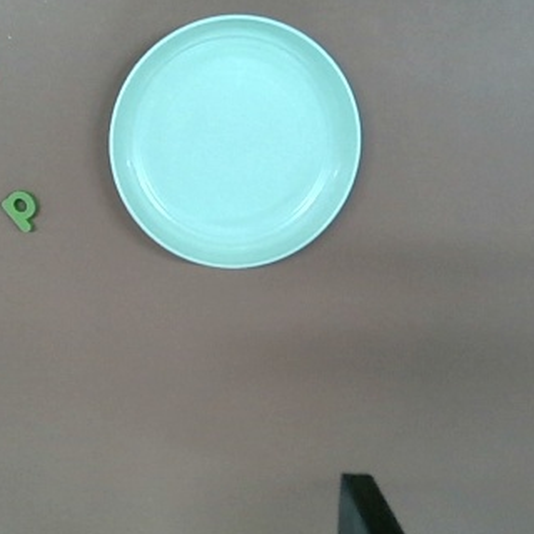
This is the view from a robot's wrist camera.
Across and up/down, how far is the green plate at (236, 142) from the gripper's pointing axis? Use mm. Right: 46 mm / up: 107 mm.
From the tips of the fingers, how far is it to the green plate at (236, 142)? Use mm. About 396 mm.
